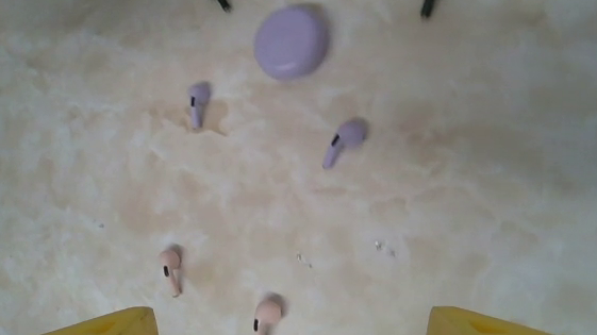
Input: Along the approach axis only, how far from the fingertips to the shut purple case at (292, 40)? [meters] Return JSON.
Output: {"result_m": 0.211}
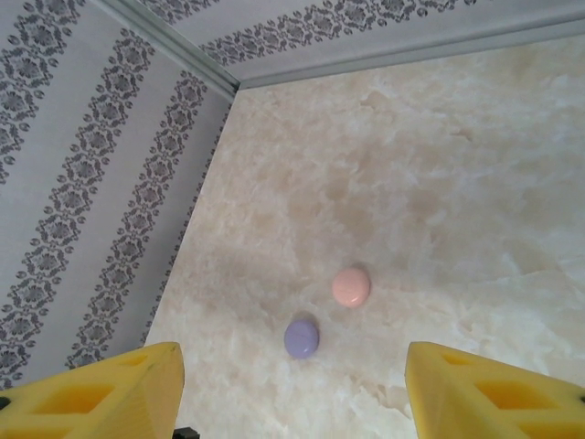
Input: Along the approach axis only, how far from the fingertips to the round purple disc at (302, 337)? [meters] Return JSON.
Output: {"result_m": 0.282}
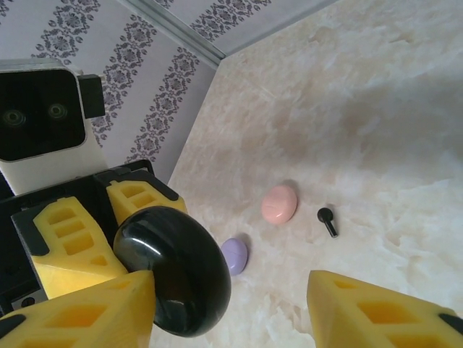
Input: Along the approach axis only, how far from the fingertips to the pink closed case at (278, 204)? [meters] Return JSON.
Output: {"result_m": 0.218}
